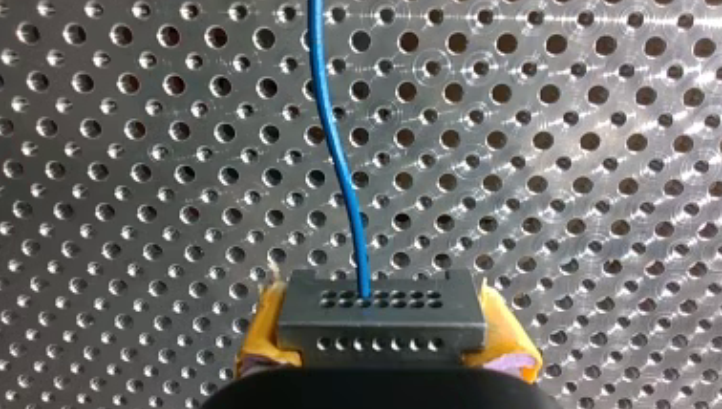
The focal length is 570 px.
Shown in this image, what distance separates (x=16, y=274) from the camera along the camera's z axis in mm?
291

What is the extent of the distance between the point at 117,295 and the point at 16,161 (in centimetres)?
7.8

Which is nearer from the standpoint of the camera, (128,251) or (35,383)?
(128,251)

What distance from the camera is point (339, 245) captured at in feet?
0.907

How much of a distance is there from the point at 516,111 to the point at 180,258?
0.565 feet

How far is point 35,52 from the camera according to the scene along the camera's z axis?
251mm

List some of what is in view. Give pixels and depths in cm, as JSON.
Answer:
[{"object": "connector", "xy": [381, 318], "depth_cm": 10.4}]

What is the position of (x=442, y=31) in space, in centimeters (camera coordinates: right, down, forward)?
(3.3, -7.1, 23.9)

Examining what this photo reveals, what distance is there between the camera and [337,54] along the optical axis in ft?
0.800

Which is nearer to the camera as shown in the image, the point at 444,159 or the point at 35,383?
the point at 444,159

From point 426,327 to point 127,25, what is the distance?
20.4 centimetres

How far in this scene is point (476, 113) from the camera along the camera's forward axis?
251 mm

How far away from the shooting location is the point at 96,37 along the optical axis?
24.8 cm

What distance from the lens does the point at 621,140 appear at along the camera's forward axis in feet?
0.818

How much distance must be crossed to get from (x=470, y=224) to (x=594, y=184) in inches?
2.27

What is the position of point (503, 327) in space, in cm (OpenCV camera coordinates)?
(2.7, 2.4, 10.9)

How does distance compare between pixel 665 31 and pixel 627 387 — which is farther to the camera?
pixel 627 387

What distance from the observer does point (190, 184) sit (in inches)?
10.57
